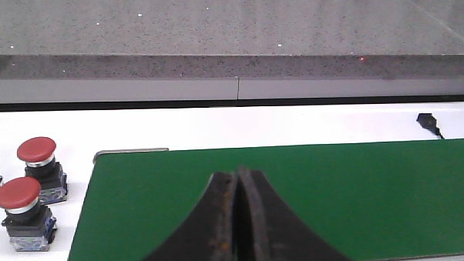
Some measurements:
What is the current distance between the fingertips and the red button at (36, 149)?

35.8 centimetres.

